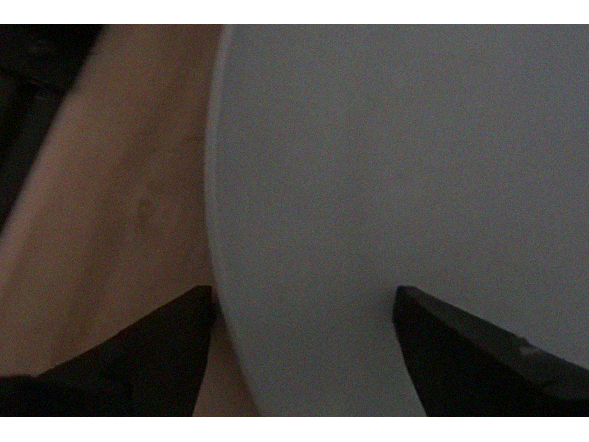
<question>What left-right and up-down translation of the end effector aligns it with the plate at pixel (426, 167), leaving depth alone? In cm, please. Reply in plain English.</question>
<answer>I'd say 3.5 centimetres right and 3.3 centimetres up.</answer>
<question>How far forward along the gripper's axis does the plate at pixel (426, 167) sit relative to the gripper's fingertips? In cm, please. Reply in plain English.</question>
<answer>Something like 1.7 centimetres.</answer>
